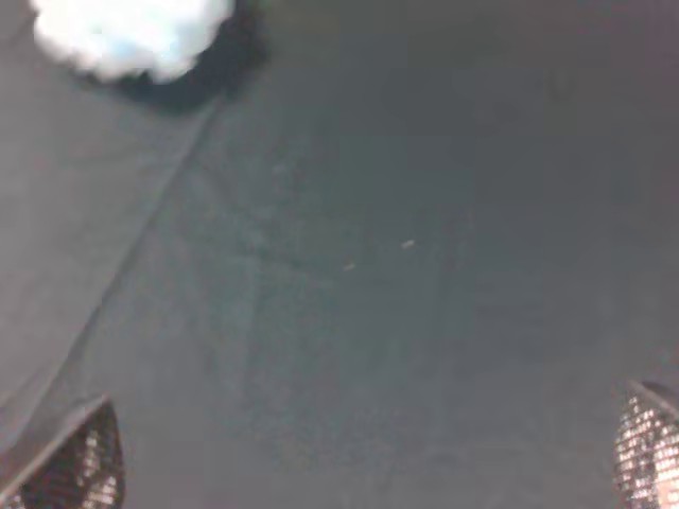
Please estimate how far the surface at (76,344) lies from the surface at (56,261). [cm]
Measured point to point, the surface at (76,344) and the surface at (56,261) are 6 cm apart.
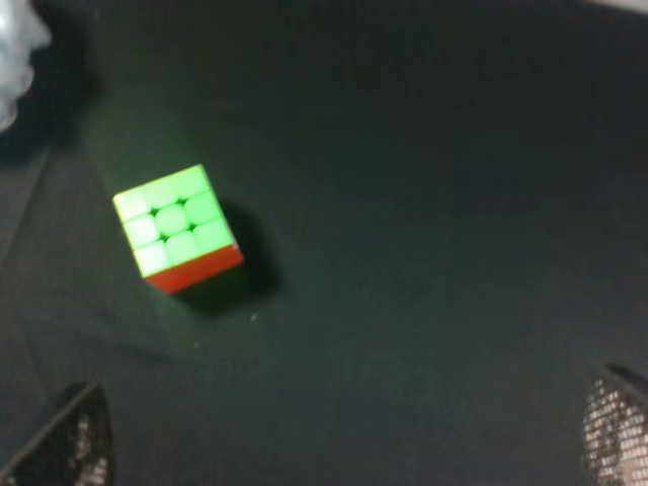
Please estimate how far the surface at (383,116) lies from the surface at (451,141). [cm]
Measured point to point, the surface at (383,116) and the surface at (451,141) are 5 cm apart.
